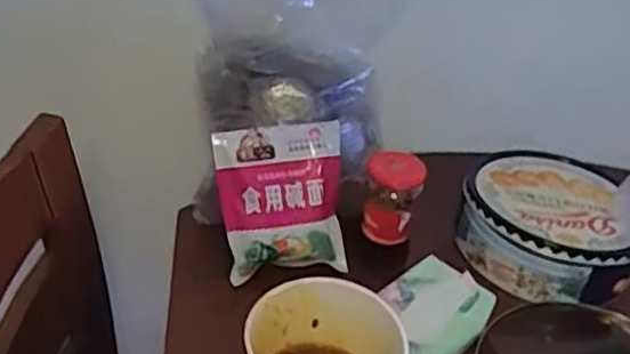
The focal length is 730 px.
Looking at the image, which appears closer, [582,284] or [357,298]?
[357,298]

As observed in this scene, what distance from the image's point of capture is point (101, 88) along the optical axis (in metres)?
0.847

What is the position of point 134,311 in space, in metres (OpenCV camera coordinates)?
(-0.213, 0.157, 0.849)

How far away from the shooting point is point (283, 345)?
72.3 cm

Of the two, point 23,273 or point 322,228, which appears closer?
point 23,273

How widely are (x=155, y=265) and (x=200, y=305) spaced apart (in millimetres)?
76

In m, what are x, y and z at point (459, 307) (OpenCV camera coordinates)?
(0.141, 0.128, 0.722)

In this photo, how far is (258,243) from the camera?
815 millimetres

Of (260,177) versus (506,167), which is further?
(506,167)

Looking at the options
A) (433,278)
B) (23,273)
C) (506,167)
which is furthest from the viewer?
(506,167)

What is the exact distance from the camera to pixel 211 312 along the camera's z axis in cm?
84.8

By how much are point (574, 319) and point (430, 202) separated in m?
0.220

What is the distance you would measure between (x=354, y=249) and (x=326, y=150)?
128 millimetres

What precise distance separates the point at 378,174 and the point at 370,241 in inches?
3.44

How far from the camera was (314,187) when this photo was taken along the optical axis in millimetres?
841

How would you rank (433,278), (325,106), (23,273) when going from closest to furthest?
(23,273) < (433,278) < (325,106)

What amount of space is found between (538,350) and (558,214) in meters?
0.171

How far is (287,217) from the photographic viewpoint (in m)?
0.824

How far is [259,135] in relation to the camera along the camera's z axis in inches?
31.81

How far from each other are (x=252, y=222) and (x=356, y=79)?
0.217 meters

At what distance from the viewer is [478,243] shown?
87.2cm

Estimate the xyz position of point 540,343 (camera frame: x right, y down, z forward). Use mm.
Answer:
(250, 184, 821)

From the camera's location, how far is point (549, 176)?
95.1 cm
